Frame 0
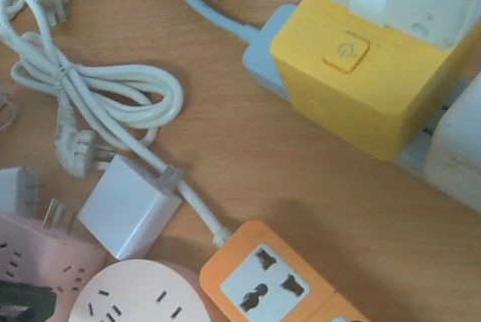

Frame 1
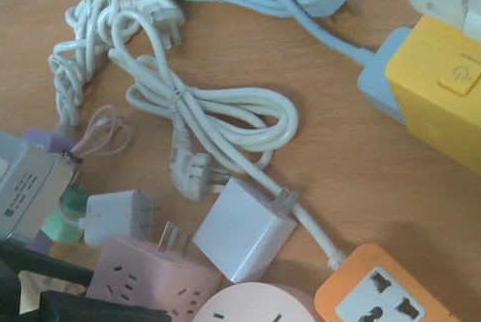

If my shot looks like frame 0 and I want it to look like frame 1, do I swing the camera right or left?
Left
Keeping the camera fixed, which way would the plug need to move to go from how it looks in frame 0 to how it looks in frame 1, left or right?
Right
